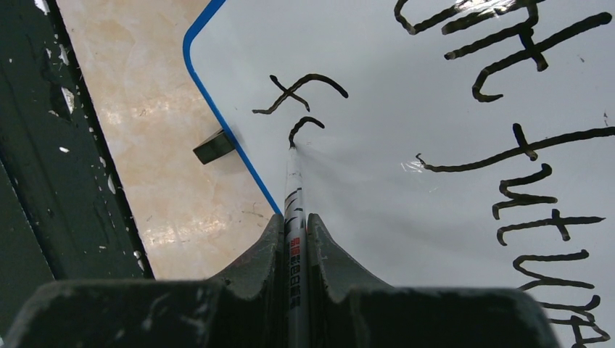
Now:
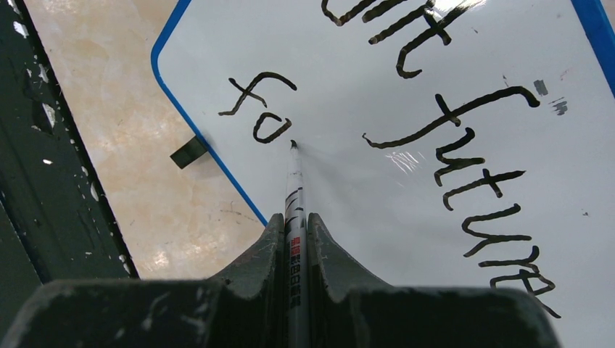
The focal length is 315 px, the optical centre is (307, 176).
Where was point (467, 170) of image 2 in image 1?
[533, 207]
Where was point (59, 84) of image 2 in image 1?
[79, 67]
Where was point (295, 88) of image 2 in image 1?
[346, 96]
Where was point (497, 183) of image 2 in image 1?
[566, 226]
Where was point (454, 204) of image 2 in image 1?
[509, 240]
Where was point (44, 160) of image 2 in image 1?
[61, 148]
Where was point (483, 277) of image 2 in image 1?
hidden
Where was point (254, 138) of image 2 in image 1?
[290, 141]
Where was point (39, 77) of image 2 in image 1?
[59, 59]
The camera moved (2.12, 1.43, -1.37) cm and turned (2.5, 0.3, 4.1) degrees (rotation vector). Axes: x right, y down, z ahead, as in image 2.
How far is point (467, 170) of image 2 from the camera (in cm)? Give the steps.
Same point in image 1: (533, 207)
Lens distortion: small
Without the rotation = (533, 207) rotated by (-2.5, -0.3, -4.1) degrees = (534, 205)
Shift in x = 534 - 467 = 67 px
Pixels from centre = 534 - 307 = 227 px
Depth = (focal length * move right - pixels from centre * move ahead) / shift = (315 * 2.12 - 227 * (-1.37)) / 67 = (667.8 - (-310.99)) / 67 = 978.79 / 67 = 14.6 cm
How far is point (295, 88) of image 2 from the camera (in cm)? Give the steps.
Same point in image 1: (346, 96)
Lens distortion: small
Without the rotation = (346, 96) rotated by (-2.5, -0.3, -4.1) degrees = (339, 108)
Shift in x = 339 - 295 = 44 px
Pixels from centre = 339 - 307 = 32 px
Depth = (focal length * move right - pixels from centre * move ahead) / shift = (315 * 2.12 - 32 * (-1.37)) / 44 = (667.8 - (-43.84)) / 44 = 711.64 / 44 = 16.2 cm
